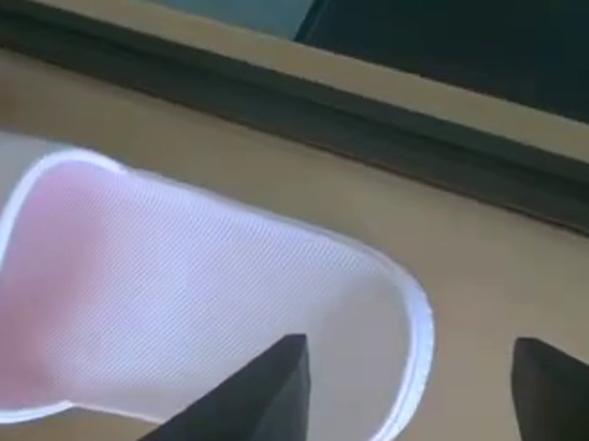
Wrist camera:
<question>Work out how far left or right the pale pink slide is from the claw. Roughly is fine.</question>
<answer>left 92 mm</answer>
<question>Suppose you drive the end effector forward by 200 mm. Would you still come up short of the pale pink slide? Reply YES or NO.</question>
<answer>NO</answer>
